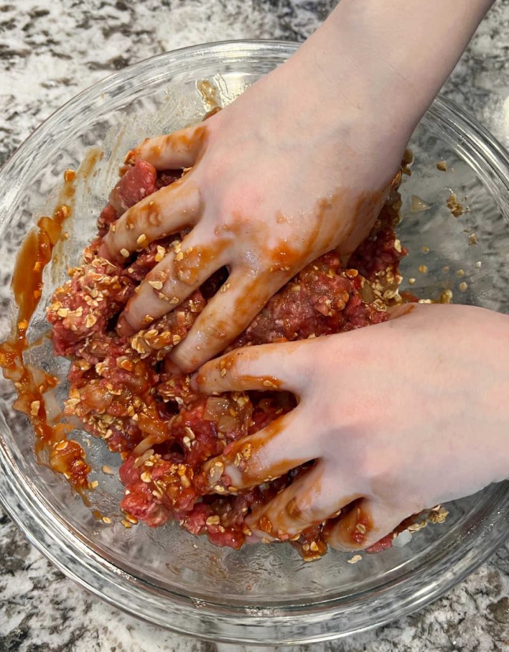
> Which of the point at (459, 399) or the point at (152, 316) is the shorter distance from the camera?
the point at (459, 399)
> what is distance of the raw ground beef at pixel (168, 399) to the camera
around 379 mm
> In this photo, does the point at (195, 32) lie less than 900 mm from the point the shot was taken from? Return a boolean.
true
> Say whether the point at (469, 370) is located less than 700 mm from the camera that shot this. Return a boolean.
true
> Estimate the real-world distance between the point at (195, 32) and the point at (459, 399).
around 293 mm
